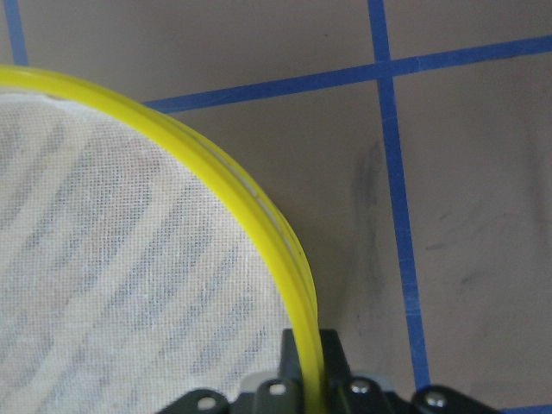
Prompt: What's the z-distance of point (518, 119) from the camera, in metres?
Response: 0.252 metres

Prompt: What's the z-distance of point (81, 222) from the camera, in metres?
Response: 0.154 metres

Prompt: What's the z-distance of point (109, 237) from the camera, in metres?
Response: 0.154 metres

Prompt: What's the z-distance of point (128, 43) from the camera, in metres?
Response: 0.265 metres

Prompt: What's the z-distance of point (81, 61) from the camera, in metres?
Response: 0.268 metres

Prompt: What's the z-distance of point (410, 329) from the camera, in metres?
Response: 0.265 metres

